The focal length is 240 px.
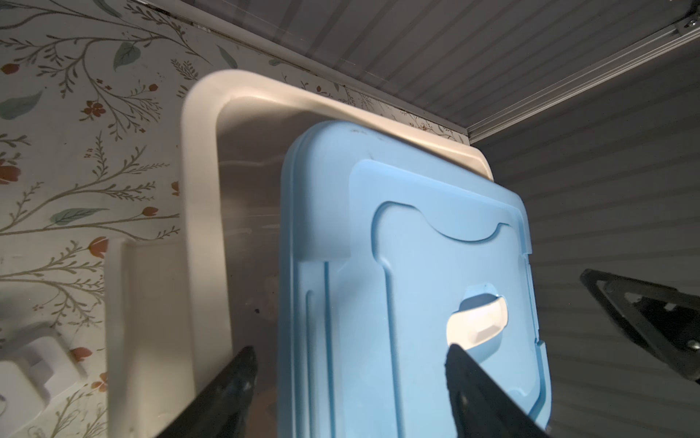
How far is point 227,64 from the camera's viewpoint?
29.9cm

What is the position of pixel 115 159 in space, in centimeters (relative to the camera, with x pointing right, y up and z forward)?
(-20.8, 4.9, 21.6)

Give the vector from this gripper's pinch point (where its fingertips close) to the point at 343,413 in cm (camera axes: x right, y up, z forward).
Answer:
(-0.2, -2.3, 0.6)

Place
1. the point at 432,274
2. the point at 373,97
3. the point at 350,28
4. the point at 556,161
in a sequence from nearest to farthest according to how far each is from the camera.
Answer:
the point at 432,274 → the point at 350,28 → the point at 373,97 → the point at 556,161

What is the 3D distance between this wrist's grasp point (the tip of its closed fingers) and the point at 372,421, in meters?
0.04

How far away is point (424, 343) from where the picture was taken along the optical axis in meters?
0.14

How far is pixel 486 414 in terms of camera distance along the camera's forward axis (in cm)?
6.7

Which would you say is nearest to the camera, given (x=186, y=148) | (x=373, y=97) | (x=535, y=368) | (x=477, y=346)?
(x=186, y=148)

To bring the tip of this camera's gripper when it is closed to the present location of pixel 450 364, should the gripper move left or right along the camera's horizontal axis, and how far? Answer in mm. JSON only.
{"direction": "right", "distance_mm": 37}

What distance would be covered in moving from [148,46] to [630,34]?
0.82m

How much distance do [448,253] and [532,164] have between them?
2.262ft

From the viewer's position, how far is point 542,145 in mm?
666

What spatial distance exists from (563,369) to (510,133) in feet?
2.02

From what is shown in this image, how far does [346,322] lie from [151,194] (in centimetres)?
22.7

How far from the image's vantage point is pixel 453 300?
0.559 ft

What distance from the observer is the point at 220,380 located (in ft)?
0.24

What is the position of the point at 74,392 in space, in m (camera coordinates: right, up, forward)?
(-0.198, -0.116, 0.175)

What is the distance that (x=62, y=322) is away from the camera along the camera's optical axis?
7.04 inches

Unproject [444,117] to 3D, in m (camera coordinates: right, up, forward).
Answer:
(0.265, 0.268, 0.693)

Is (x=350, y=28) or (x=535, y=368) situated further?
(x=350, y=28)

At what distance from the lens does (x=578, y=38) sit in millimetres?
474

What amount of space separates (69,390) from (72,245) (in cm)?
9.7

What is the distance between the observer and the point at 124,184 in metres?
0.22

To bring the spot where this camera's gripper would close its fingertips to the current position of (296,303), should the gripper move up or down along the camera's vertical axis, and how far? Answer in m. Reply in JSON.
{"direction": "up", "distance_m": 0.019}

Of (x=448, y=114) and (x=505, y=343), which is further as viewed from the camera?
(x=448, y=114)

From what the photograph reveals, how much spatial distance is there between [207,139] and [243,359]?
0.08 m

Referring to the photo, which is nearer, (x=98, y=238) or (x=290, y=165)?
(x=290, y=165)
